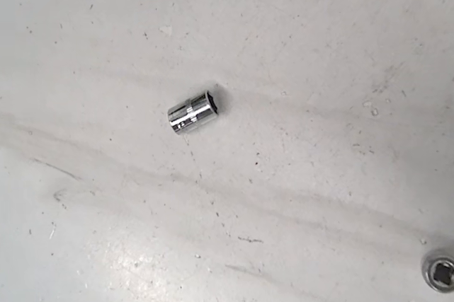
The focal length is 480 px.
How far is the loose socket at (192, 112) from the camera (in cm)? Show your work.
Actual size ≈ 3.1 cm
Opposite edges: (168, 124), (215, 101)
Size in the image = √((215 − 168)² + (124 − 101)²) = 52 px
Depth = focal length × actual size ÷ size in the image = 480 × 3.1 ÷ 52 = 28.6 cm
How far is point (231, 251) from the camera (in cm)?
25.3
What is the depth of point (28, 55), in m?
0.32
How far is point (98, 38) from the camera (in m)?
0.30
